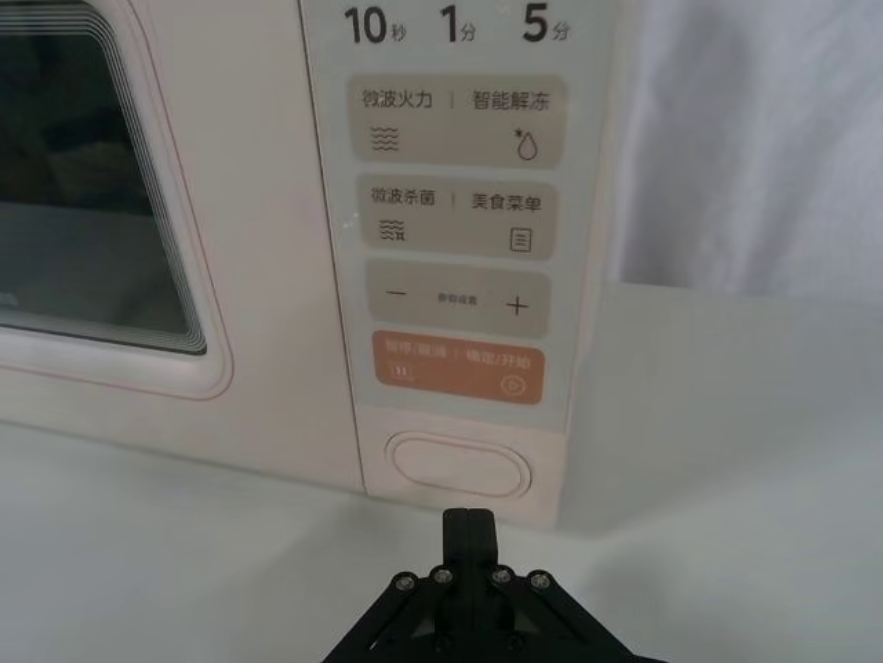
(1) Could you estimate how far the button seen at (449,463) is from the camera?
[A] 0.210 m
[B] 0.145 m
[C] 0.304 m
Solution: [A] 0.210 m
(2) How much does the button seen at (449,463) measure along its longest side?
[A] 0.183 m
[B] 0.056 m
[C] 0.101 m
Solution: [B] 0.056 m
